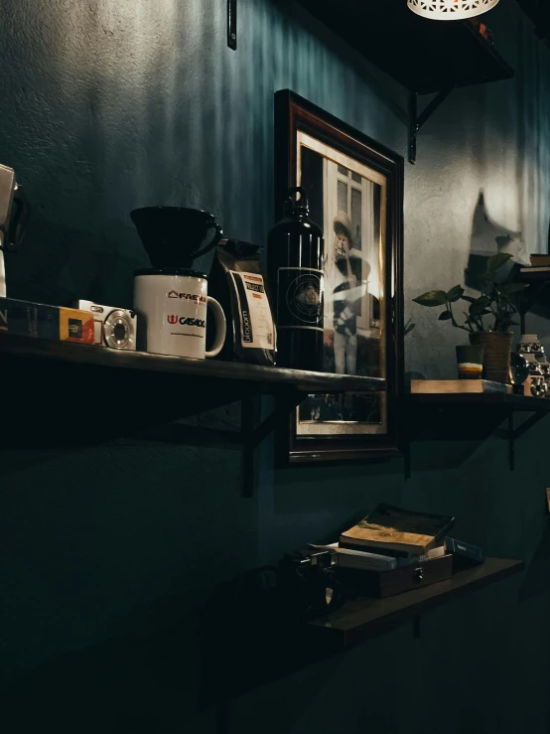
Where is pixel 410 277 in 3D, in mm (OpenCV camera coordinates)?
(422, -278, 2615)

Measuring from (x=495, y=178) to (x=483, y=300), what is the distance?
83 cm

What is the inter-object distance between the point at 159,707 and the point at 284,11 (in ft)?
5.21

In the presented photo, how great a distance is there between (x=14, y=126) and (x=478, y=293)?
7.05 ft

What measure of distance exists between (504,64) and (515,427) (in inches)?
60.2

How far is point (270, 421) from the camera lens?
1.81 meters

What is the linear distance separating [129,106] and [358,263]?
94 centimetres

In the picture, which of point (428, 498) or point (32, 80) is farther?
point (428, 498)

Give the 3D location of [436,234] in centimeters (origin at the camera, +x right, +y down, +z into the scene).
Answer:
(54, -44, 279)

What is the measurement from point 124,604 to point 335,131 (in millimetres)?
1310

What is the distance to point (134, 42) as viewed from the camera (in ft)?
5.10

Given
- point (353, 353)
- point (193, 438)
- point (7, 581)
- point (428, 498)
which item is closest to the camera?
point (7, 581)

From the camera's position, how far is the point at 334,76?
224cm

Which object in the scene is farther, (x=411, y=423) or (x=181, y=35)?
(x=411, y=423)

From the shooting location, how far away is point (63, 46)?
140cm

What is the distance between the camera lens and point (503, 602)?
129 inches

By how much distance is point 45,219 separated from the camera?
1.37 metres

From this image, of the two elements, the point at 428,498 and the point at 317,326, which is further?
the point at 428,498

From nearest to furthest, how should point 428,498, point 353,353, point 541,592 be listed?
1. point 353,353
2. point 428,498
3. point 541,592

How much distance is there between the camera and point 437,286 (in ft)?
9.15

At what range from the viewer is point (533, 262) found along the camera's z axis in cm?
342

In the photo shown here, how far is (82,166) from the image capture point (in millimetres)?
1441

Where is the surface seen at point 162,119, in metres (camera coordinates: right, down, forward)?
(-0.22, -0.48, 1.63)
